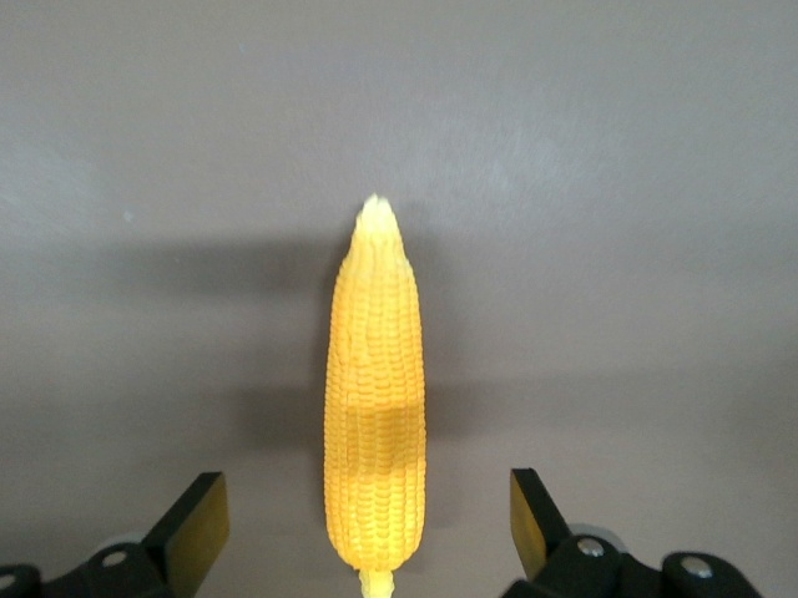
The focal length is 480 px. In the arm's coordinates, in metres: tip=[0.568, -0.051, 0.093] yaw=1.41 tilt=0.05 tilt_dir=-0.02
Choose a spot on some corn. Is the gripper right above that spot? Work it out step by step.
Corn: pixel (375, 432)
Spot straight below the gripper: (375, 418)
Error right in the picture ≈ 0.000 m
Error up in the picture ≈ -0.007 m
Picture right, in the arm's axes = (cos(yaw), sin(yaw)) = (cos(1.41), sin(1.41)) = (0.160, 0.987)
Picture up, in the arm's axes = (-sin(yaw), cos(yaw)) = (-0.987, 0.160)
Move = error right * picture right + error up * picture up = 0.000 * (0.160, 0.987) + (-0.007) * (-0.987, 0.160) = (0.007, -0.001) m
Target = tip + move = (0.568, -0.051) + (0.007, -0.001) = (0.575, -0.052) m
Distance to move = sqrt(0.007^2 + (-0.001)^2) = 0.007 m
Lined up (within 0.02 m)? 0.007 < 0.02, so yes
